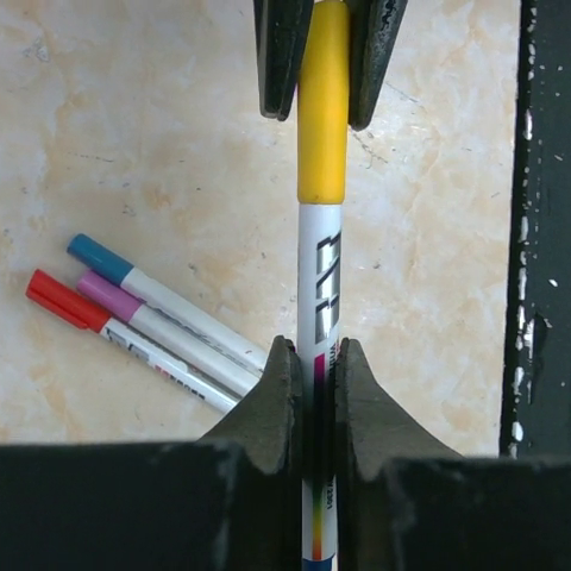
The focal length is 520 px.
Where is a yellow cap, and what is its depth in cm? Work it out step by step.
Position in the image: (324, 82)
Opposite edges: (297, 102), (347, 102)
Span in pixels = 347 − 297 = 50 px
Real span ≈ 1.1 cm
Distance from the camera = focal length × real span ÷ span in pixels = 520 × 1.1 ÷ 50 = 11.4 cm
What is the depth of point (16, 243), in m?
0.248
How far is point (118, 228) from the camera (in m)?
0.259
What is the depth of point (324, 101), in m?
0.109
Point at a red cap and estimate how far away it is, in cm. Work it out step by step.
Position in the image: (50, 294)
Opposite edges: (30, 281), (103, 326)
Span in pixels = √((103 − 30)² + (326 − 281)²) = 86 px
Real span ≈ 3.9 cm
Distance from the camera = focal length × real span ÷ span in pixels = 520 × 3.9 ÷ 86 = 23.6 cm
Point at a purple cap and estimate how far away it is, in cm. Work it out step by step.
Position in the image: (95, 288)
Opposite edges: (82, 277), (133, 312)
Span in pixels = √((133 − 82)² + (312 − 277)²) = 62 px
Real span ≈ 2.9 cm
Distance from the camera = focal length × real span ÷ span in pixels = 520 × 2.9 ÷ 62 = 24.3 cm
